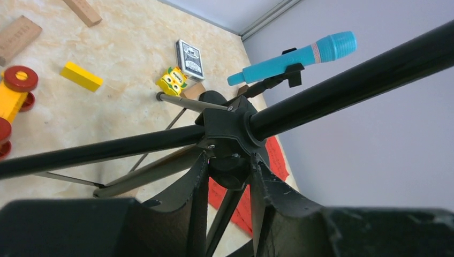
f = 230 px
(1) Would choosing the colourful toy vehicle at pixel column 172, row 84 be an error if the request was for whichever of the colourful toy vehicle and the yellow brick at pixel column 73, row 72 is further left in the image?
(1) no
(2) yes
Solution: (2) yes
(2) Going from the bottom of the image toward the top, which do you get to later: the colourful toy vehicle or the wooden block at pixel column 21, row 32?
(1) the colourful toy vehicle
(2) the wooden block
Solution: (2) the wooden block
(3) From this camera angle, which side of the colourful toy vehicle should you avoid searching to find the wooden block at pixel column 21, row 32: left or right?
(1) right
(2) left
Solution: (1) right
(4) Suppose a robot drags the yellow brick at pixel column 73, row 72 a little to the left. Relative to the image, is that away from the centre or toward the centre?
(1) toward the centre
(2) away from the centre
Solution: (2) away from the centre
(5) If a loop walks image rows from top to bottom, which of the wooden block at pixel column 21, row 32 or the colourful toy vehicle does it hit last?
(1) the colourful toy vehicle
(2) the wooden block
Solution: (1) the colourful toy vehicle
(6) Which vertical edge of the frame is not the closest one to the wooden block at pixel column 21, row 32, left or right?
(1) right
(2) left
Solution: (1) right
